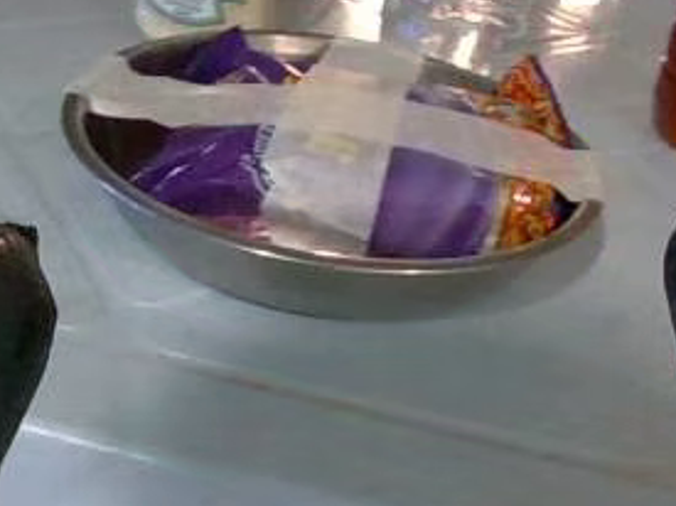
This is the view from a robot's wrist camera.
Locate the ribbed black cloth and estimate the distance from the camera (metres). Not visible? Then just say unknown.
unknown
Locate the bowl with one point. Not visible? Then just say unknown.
[338, 283]
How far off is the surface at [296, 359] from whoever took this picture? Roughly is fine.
about 0.24 meters
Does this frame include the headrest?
no
